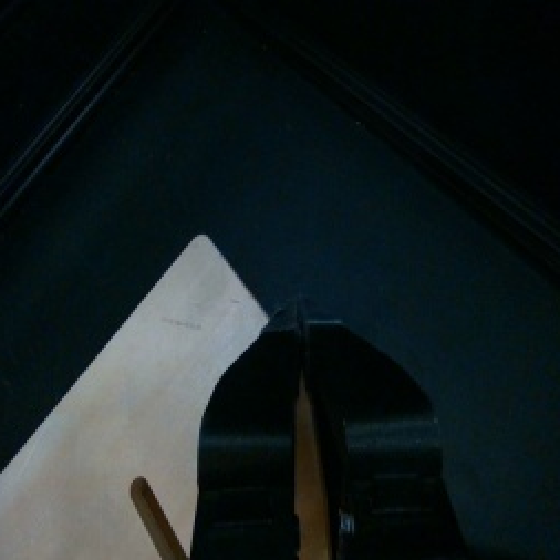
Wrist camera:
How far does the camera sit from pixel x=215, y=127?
approx. 0.299 meters

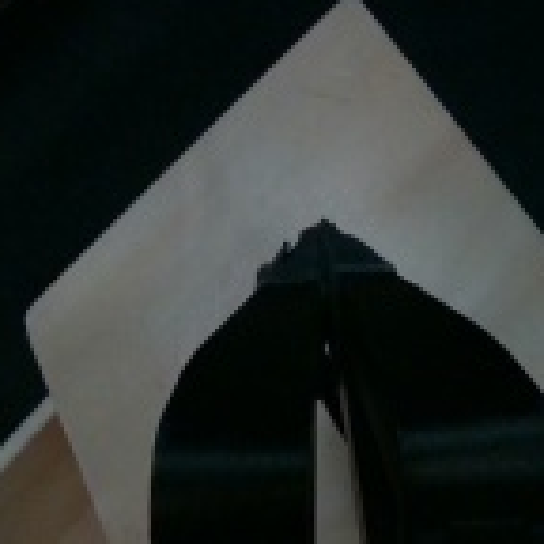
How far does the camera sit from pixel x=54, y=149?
approx. 0.352 meters

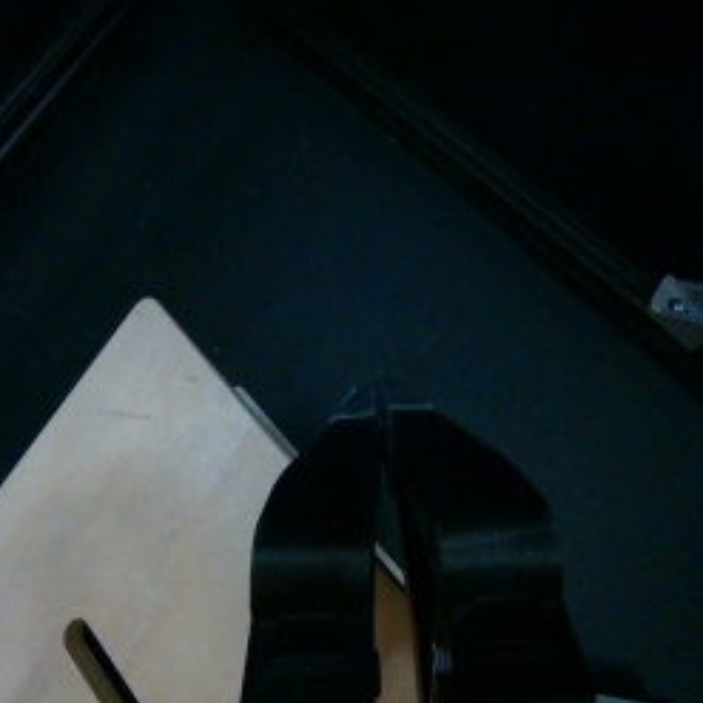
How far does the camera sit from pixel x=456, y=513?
approx. 0.076 meters

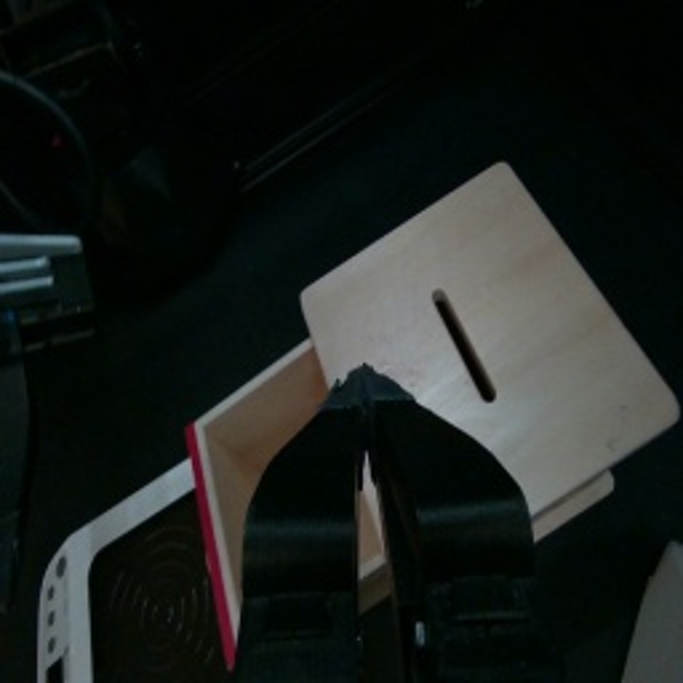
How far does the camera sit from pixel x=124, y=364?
approx. 0.424 meters

